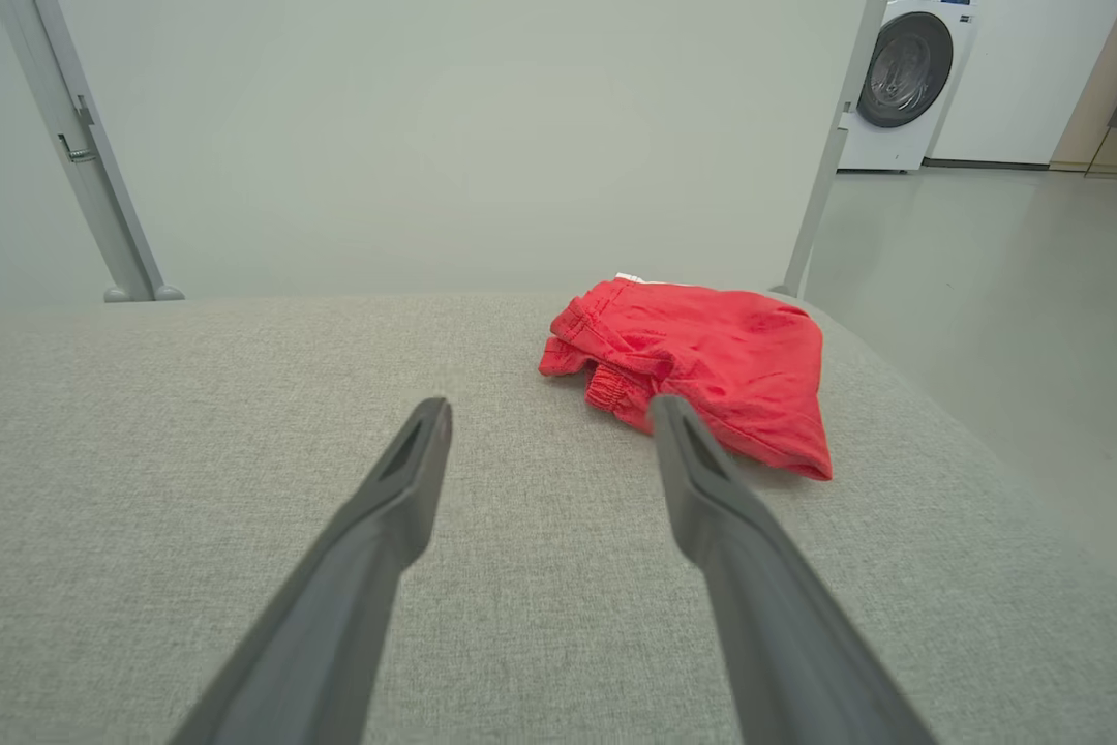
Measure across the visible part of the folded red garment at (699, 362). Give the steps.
True size ≈ 14.4 cm
Endpoints: (552, 321), (817, 395)
Apparent size = √((817 − 552)² + (395 − 321)²) = 275 px
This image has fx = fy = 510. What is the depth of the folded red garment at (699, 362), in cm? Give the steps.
Depth = focal length × true size / apparent size = 510 × 14.4 / 275 = 26.7 cm
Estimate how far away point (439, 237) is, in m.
0.689
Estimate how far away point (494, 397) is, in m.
0.301
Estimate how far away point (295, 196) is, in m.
0.644
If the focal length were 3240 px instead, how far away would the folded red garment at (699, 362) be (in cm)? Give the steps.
Depth = focal length × true size / apparent size = 3240 × 14.4 / 275 = 169.7 cm
